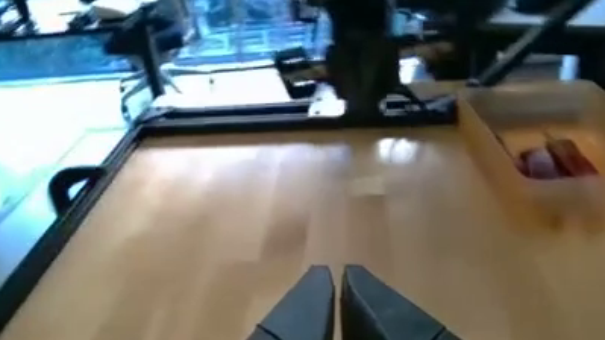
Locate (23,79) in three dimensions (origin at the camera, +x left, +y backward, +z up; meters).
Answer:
(2.083, -3.648, 0.670)

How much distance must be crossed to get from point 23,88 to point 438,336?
14.014ft

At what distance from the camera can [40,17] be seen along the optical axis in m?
2.070

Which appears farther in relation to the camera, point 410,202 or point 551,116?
point 551,116

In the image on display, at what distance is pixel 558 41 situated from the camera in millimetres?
903

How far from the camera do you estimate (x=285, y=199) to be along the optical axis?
618mm

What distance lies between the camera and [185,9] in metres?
2.851

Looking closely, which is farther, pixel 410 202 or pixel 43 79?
pixel 43 79

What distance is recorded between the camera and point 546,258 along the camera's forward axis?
0.490m

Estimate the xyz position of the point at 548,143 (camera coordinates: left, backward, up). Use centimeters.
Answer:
(-30.5, -61.6, 3.2)

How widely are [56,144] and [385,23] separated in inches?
109.26

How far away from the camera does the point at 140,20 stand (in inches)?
87.70

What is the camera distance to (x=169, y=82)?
264.7 centimetres

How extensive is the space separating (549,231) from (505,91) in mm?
272

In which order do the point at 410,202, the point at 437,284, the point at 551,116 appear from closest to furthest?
the point at 437,284 < the point at 410,202 < the point at 551,116

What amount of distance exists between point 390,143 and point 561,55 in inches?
16.59

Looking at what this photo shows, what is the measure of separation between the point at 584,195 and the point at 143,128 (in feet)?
2.075

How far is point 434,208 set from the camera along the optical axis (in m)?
0.577

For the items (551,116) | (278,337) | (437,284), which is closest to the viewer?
(278,337)

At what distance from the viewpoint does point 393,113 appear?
768 mm

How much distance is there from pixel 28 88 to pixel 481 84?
12.544 feet

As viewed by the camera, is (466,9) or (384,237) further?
(466,9)

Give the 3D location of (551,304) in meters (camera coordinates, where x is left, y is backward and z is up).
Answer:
(-0.225, -0.439, -0.122)
